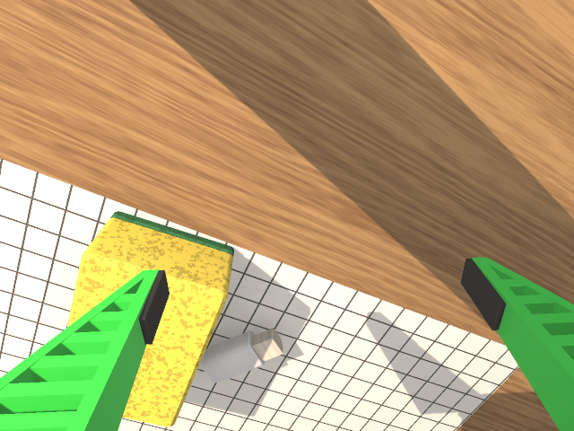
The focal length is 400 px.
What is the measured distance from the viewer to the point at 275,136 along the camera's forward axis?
0.609 ft

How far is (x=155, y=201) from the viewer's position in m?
0.20

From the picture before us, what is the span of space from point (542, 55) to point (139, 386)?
0.787ft

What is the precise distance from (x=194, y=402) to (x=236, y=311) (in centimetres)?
8.3

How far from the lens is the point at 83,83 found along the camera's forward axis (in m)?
0.17

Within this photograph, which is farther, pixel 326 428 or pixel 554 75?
pixel 326 428

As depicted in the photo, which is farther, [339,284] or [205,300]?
[339,284]

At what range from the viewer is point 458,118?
18.5cm

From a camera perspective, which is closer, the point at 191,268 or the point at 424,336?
the point at 191,268

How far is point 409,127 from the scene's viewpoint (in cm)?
18.6

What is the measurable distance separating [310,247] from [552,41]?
0.463ft

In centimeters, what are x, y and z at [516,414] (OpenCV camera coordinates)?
(16.1, 13.9, 28.3)

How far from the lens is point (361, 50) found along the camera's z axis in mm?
170

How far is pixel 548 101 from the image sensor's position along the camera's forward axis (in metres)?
0.18

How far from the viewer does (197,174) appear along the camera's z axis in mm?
193

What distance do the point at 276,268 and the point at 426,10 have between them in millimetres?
140

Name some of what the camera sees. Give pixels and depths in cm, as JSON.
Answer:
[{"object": "plug", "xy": [240, 354], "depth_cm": 22.7}, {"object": "sponge", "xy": [184, 311], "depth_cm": 17.9}]

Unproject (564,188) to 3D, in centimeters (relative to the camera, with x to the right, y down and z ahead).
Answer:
(14.0, -1.4, 20.3)
